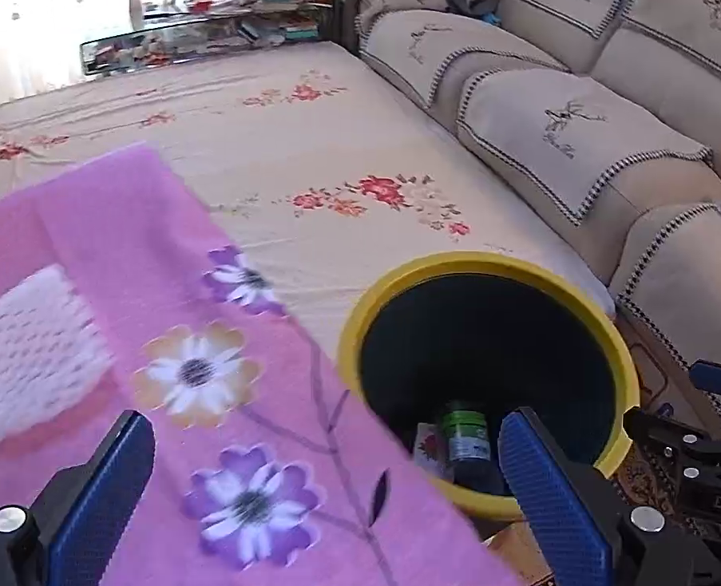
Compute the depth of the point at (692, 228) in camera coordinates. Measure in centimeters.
86.6 cm.
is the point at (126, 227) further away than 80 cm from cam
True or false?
False.
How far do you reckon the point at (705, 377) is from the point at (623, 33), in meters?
1.681 m.
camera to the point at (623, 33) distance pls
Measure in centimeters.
139.6 cm.
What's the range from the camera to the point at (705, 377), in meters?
0.242 m.
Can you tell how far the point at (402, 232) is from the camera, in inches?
47.4 in.
